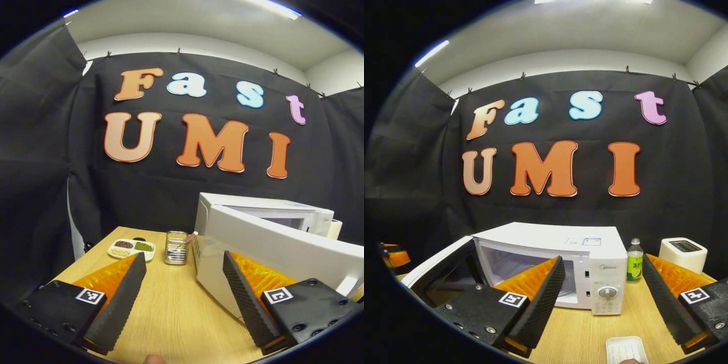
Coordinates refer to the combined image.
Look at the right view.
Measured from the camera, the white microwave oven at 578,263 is 28.9 centimetres away.
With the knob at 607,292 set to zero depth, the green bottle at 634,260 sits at 15.7 centimetres.
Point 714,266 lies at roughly 37.8 centimetres from the camera.
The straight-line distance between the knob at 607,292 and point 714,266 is 79.3 centimetres.
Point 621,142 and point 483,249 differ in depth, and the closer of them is point 483,249.
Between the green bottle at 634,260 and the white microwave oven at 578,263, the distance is 26.0 centimetres.
